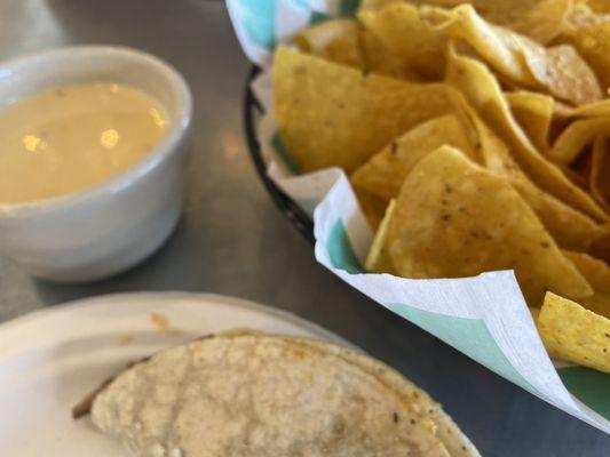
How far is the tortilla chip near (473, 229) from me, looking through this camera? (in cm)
30.4 cm
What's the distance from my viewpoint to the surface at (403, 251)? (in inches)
11.9 in
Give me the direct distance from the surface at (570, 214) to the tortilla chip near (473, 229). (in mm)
29 mm
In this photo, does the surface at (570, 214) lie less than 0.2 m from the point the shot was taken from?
Nope
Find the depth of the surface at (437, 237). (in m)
0.305 m
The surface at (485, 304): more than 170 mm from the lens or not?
Yep
